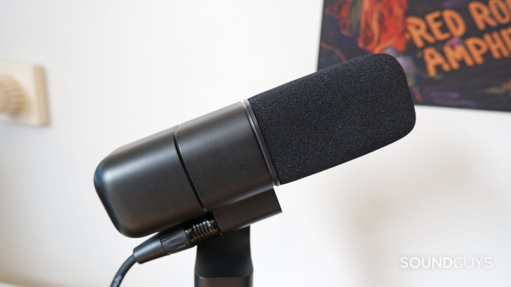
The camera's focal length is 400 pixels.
Find the depth of the black foam windscreen at (x=334, y=115). Use cm. 21.3 cm
What is the direct line distance between the black matte metal housing at (x=187, y=174) and the black foam windscreen at (x=334, y=115)? Use cm. 8.6 cm
i need the depth for the black matte metal housing at (x=187, y=174)
Use cm. 22.2 cm
